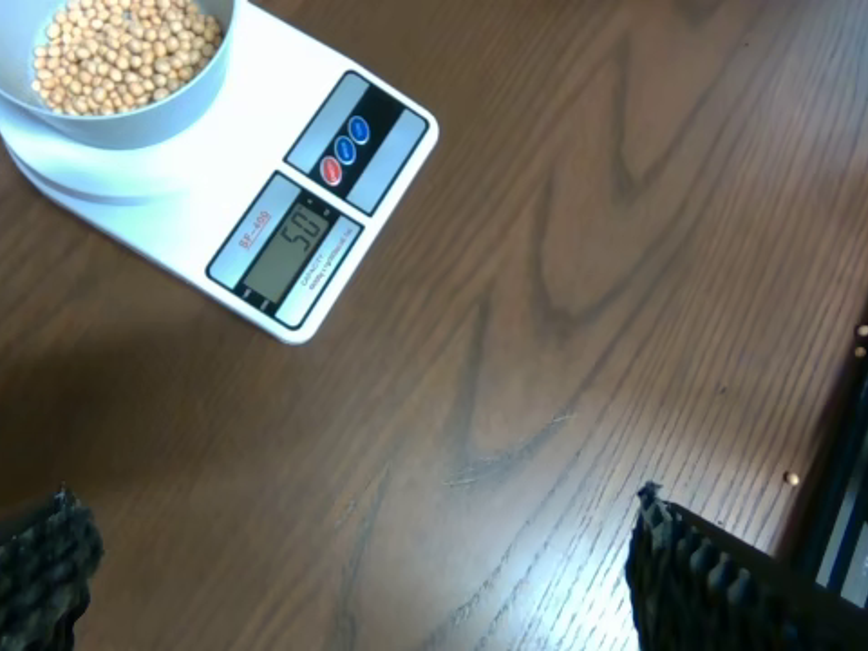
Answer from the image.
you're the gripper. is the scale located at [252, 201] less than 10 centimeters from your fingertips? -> No.
